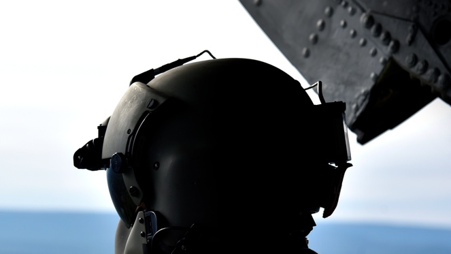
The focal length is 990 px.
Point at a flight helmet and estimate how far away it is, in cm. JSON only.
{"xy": [213, 167], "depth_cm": 120.2}
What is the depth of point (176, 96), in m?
1.247
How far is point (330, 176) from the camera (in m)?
1.277
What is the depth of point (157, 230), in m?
1.238
